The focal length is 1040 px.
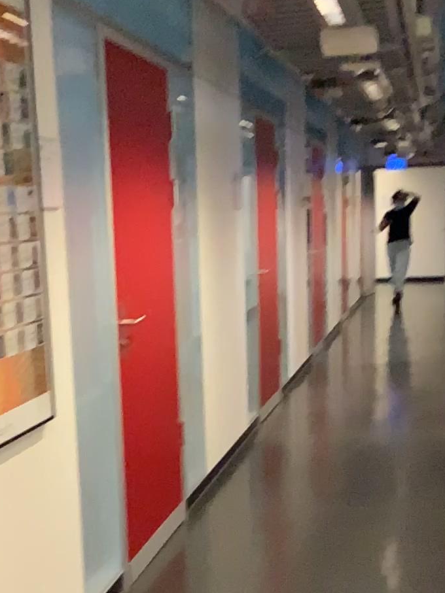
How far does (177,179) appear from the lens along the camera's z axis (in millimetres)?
4911

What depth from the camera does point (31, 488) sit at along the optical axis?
3.07 meters

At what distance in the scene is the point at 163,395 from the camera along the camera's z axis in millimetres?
4689

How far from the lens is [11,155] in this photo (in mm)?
2903

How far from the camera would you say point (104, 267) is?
3.85 meters

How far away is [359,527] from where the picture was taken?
4.72 meters

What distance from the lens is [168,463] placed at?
15.8 ft

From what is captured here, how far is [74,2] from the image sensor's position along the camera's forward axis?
3637mm
